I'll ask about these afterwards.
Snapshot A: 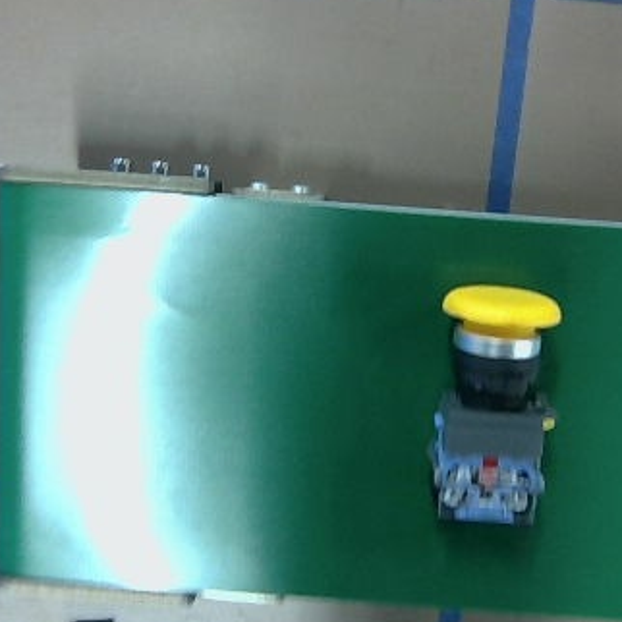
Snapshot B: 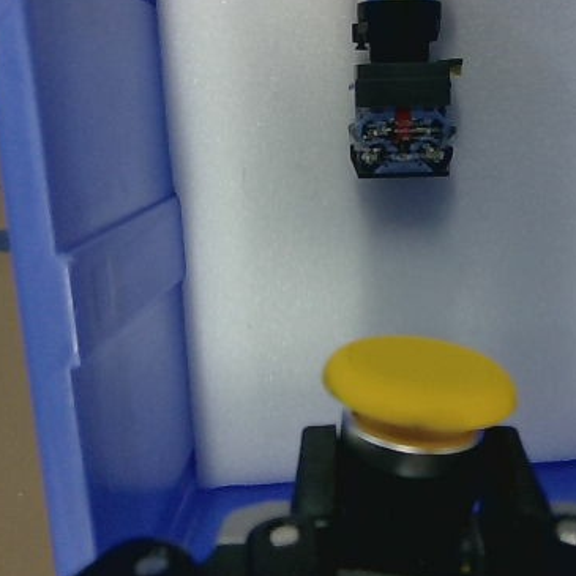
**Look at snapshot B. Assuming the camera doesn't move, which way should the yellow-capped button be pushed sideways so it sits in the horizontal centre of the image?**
left

